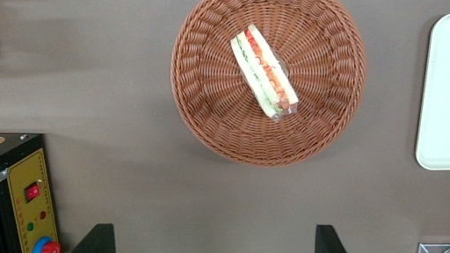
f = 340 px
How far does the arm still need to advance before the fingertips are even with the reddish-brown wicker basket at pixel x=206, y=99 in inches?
16.4 inches
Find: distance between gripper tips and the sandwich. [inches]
13.3 inches
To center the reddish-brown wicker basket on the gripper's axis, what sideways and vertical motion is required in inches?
left: 1.8 inches and up: 0.7 inches
